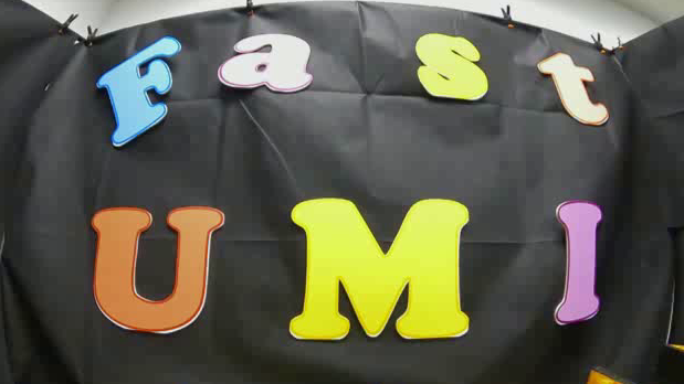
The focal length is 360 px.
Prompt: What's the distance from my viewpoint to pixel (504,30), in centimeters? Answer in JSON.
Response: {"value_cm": 95.2}

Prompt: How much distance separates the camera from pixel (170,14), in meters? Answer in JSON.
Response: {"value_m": 0.945}

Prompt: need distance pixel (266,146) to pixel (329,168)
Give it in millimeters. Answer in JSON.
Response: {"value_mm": 142}

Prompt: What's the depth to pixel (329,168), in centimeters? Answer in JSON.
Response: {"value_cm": 72.0}

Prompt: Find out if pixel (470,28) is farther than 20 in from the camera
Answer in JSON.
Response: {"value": true}

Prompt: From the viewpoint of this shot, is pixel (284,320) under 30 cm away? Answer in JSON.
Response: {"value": false}

